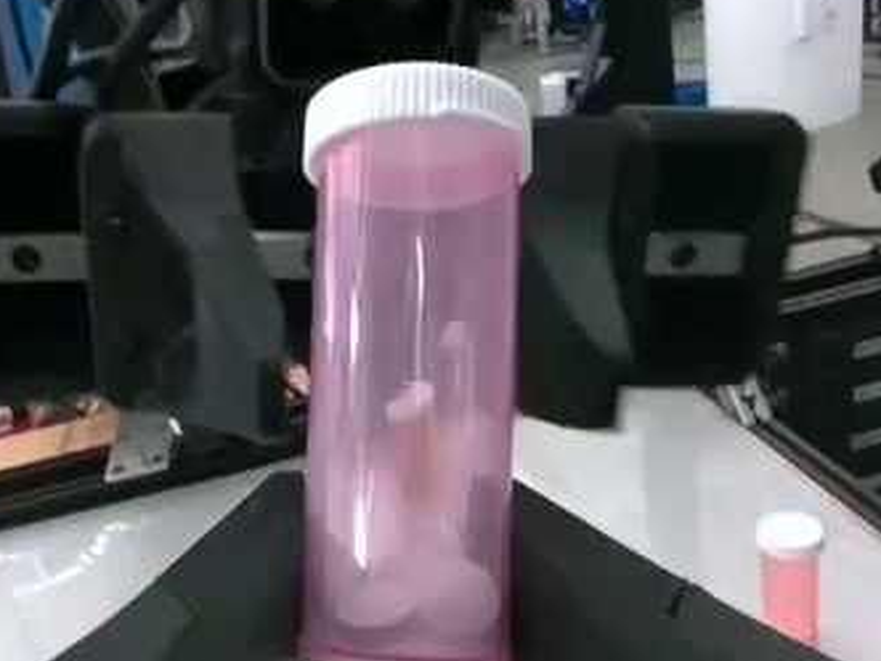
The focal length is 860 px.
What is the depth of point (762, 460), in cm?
54.5
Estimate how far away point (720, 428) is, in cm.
59.0
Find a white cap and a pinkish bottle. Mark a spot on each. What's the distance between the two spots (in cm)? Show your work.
White cap: at (792, 529), depth ≈ 37.9 cm
Pinkish bottle: at (412, 126), depth ≈ 9.3 cm
Offset across the image ≈ 22.4 cm
Depth offset = 37.9 − 9.3 = 28.6 cm
Straight-line distance = √(offset across the image² + depth offset²) = √(22.4² + 28.6²) = 36.3 cm
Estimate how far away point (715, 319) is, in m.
0.180
